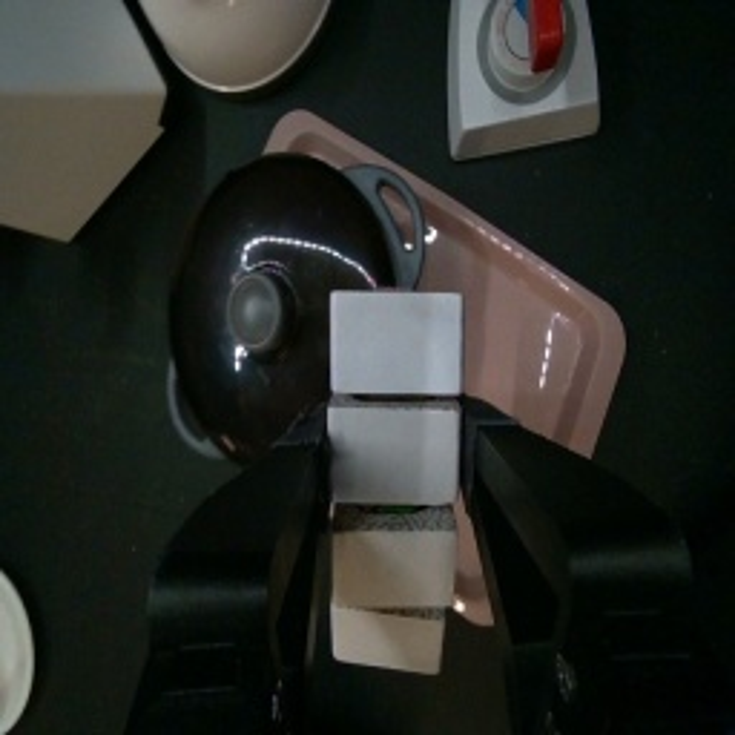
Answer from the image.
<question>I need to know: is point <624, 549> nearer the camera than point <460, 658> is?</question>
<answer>Yes</answer>
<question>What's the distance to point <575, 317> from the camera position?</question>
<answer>Roughly 10.1 inches</answer>
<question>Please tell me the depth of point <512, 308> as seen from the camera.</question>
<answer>Roughly 10.4 inches</answer>
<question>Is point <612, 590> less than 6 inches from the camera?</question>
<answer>Yes</answer>
